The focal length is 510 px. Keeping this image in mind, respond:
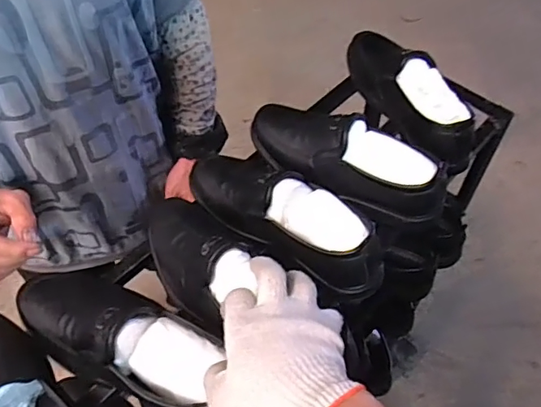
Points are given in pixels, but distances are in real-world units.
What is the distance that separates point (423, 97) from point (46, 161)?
535mm

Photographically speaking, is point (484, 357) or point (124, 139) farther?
point (484, 357)

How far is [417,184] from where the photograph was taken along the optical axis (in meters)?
0.582

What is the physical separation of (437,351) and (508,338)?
0.226 metres

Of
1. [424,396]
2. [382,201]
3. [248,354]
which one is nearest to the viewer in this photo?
[248,354]

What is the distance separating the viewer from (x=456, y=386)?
1581 millimetres

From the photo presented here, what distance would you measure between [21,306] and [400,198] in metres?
0.436

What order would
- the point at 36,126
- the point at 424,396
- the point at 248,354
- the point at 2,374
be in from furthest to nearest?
the point at 424,396 > the point at 36,126 > the point at 2,374 > the point at 248,354

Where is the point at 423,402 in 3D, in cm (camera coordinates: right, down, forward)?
(46.8, 60.9, 155.9)

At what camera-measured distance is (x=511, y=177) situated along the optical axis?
83.94 inches

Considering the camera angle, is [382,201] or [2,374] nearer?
[2,374]

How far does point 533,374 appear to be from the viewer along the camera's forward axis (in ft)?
5.253

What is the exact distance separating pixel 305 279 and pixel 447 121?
297 millimetres

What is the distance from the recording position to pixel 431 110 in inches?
25.37

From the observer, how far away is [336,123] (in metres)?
0.608

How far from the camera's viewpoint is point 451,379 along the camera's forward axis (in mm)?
1591

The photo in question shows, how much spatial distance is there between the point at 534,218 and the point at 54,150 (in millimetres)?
1927

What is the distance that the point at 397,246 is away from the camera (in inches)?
32.07

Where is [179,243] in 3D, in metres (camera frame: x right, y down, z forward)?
(-0.099, 0.043, 0.557)

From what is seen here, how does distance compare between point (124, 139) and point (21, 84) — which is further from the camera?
point (124, 139)

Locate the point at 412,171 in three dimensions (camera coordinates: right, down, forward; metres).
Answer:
(0.165, -0.038, 0.594)

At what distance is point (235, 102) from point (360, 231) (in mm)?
1810

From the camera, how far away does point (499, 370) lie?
1.597 meters
